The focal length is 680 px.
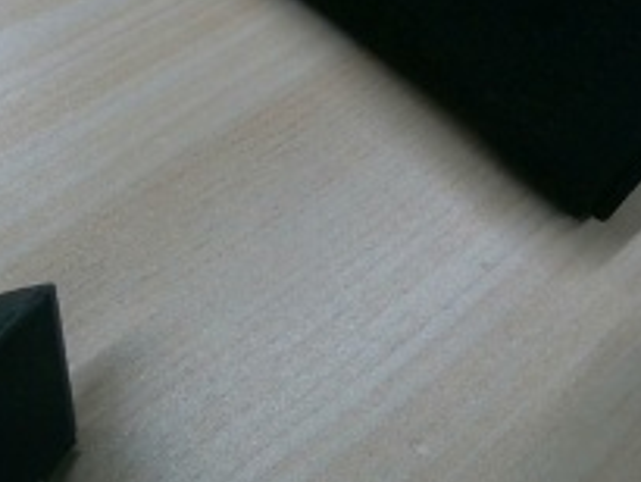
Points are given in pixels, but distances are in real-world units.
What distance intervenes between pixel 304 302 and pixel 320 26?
0.062 metres

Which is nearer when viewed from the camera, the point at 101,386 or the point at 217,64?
the point at 101,386

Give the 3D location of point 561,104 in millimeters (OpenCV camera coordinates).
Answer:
(45, -25, 126)

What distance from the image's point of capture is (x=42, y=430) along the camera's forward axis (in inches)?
3.07

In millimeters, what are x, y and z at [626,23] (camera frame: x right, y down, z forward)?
(62, -44, 136)

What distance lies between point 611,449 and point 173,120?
0.310ft

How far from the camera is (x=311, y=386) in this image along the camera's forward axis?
0.105 meters

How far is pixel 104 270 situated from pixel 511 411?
70 millimetres

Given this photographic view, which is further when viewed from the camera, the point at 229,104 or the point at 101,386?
the point at 229,104

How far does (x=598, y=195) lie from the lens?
0.116m

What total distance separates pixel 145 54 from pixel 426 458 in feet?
0.309

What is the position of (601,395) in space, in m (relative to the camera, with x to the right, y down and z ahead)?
(0.044, 0.024, 0.104)

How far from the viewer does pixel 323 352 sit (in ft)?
0.353

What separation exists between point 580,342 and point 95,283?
80 millimetres

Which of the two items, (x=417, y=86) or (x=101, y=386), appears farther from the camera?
(x=417, y=86)

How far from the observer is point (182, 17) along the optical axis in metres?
0.142

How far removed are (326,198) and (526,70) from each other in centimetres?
4.7

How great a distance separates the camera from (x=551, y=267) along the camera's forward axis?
11.4 centimetres

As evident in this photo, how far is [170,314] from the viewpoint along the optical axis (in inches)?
4.36

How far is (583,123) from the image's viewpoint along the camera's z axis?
4.88 inches

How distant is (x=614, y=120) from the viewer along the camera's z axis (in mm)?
124
